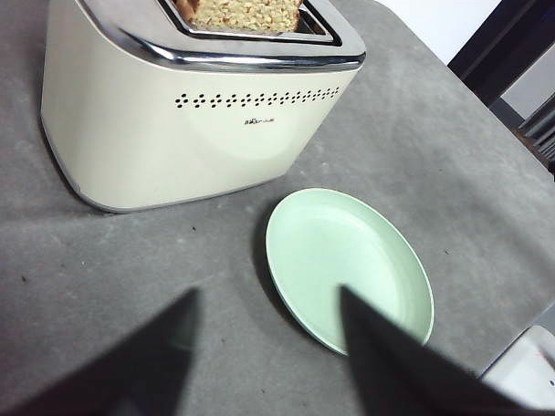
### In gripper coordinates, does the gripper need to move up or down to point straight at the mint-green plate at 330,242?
Down.

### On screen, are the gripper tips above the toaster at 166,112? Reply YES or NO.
NO.

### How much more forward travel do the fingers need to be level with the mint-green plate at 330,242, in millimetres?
323 mm.

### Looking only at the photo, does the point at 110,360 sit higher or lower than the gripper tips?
Lower.

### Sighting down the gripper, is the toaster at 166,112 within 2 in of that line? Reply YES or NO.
NO.

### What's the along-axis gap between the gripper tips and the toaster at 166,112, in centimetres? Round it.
18 cm.

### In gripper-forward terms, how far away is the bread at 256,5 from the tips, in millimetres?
242 mm.

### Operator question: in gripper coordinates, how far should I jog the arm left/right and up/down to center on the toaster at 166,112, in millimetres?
Left: 71 mm / up: 27 mm.

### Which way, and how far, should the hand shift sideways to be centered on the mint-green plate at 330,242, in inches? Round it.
Right: 3 in.

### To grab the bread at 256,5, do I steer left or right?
Left.

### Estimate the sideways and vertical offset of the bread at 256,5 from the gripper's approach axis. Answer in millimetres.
Left: 12 mm / up: 97 mm.

